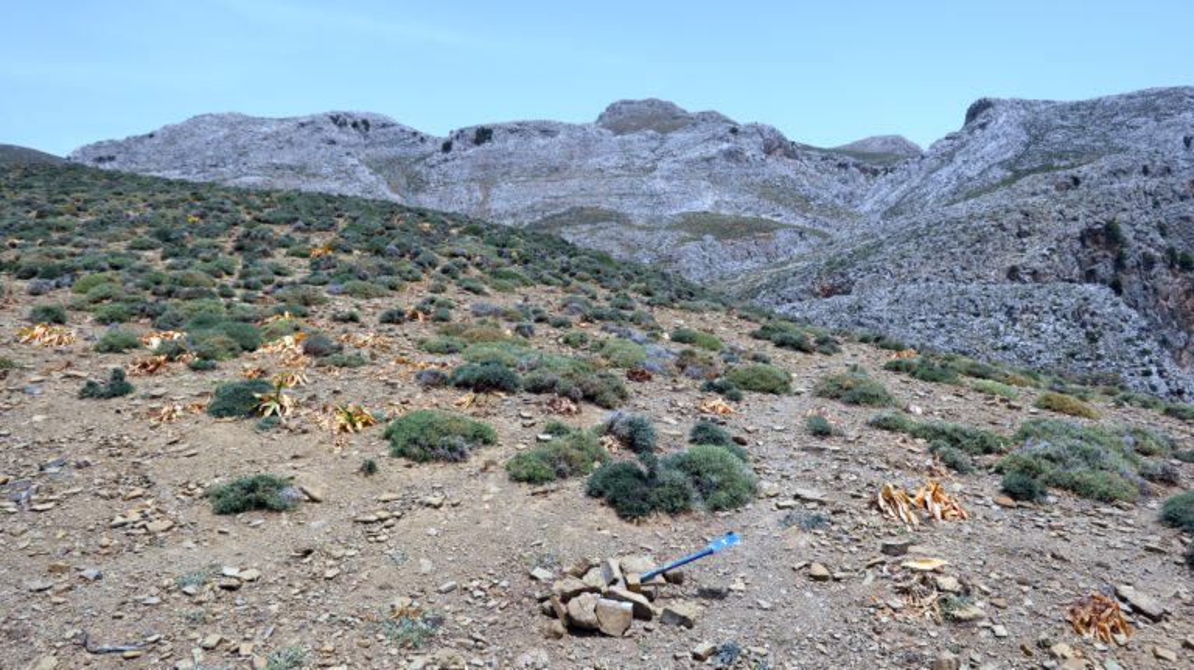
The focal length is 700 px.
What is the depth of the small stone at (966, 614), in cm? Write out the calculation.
Edge pixels: (949, 615), (987, 613)
Physical span ≈ 38.0 cm
Span in the image = √((987 − 949)² + (615 − 613)²) = 38 px
Distance from the camera = focal length × physical span / span in the image = 700 × 38.0 / 38 = 700.0 cm
